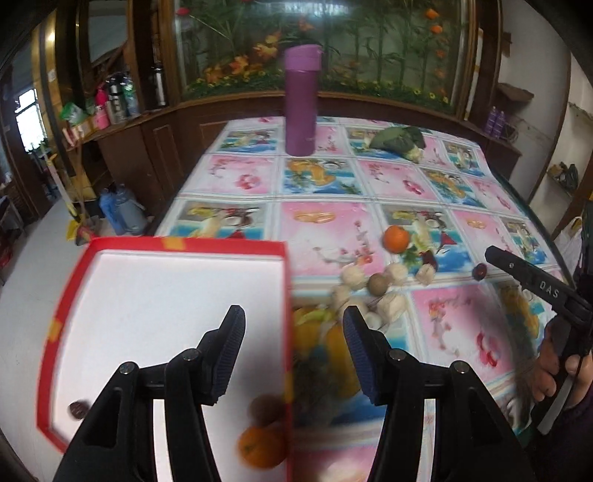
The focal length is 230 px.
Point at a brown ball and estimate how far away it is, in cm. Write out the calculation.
Location: (378, 283)
Edge pixels: (372, 296), (383, 274)
Span in pixels = √((383 - 372)² + (296 - 274)²) = 25 px
Real span ≈ 2.4 cm
Distance = focal length × real span / span in pixels = 230 × 2.4 / 25 = 22.1 cm
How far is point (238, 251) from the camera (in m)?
0.238
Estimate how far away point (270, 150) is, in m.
0.446
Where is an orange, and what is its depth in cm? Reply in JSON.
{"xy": [261, 446], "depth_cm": 10.7}
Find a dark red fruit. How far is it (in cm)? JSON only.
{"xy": [478, 272], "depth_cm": 22.5}
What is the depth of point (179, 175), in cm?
136.3
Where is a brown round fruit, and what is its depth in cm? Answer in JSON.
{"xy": [264, 409], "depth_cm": 13.5}
